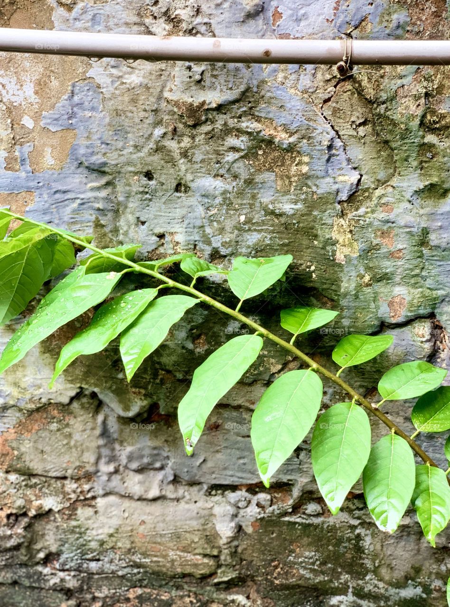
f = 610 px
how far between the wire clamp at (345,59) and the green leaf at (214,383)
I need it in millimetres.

~281 millimetres

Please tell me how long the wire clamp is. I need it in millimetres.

~32 millimetres

